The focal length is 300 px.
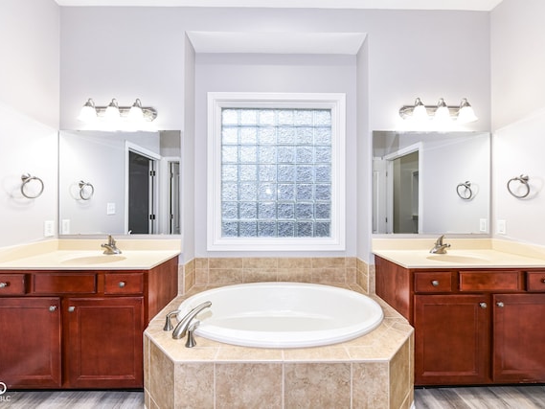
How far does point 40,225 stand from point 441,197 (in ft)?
10.3

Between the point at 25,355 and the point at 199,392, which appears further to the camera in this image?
the point at 25,355

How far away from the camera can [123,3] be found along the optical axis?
239 centimetres

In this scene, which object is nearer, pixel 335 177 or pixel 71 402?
pixel 71 402

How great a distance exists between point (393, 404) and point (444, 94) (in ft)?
7.51

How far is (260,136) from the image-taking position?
2.81 metres

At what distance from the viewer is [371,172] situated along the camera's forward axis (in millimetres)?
2463

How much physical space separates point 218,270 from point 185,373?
125 centimetres

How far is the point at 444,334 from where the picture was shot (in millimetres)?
1907

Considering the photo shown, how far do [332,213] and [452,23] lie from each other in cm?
183

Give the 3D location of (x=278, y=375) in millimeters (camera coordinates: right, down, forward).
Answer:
(27, 801, 1422)

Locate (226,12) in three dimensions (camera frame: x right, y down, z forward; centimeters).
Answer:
(-37, -153, 243)

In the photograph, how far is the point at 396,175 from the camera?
8.16ft

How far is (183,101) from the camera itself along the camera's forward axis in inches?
95.3

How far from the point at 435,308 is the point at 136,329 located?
1867 millimetres

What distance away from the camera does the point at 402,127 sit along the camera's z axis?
2.48 metres

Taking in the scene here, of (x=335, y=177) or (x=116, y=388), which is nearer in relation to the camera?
(x=116, y=388)

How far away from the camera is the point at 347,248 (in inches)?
107

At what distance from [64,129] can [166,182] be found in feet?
3.06

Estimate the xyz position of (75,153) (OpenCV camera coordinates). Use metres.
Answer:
(-1.60, -0.41, 2.47)

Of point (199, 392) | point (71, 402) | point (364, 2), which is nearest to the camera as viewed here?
point (199, 392)

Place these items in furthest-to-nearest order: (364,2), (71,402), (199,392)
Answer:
(364,2)
(71,402)
(199,392)

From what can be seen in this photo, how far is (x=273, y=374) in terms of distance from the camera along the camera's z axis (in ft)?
4.66
